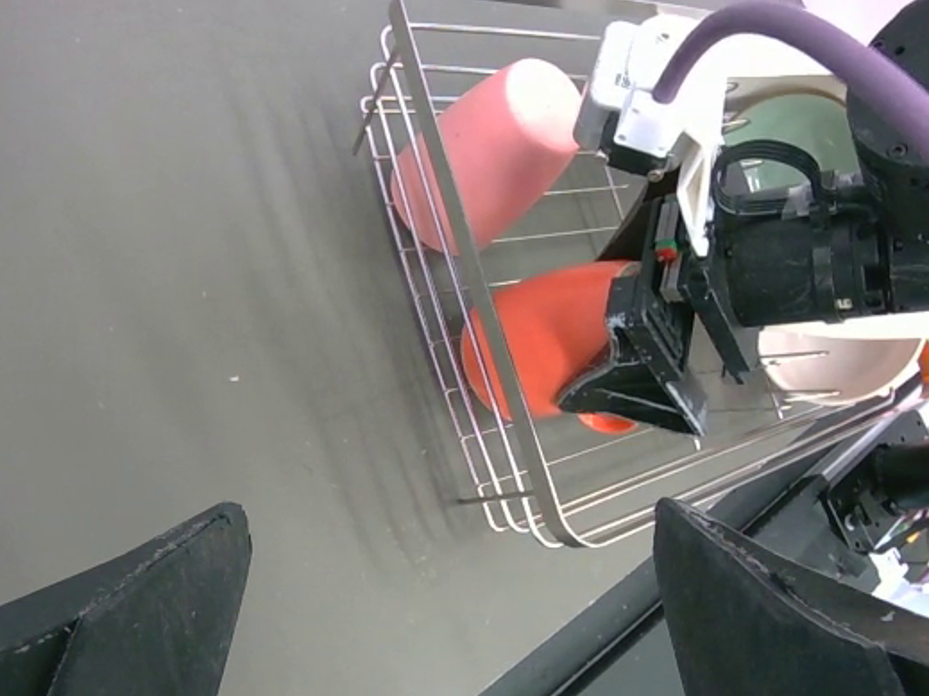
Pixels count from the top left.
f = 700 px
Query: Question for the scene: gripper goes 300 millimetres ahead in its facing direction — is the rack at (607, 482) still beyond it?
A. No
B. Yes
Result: A. No
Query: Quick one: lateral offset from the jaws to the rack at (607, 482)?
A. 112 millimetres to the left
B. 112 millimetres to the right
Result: B. 112 millimetres to the right
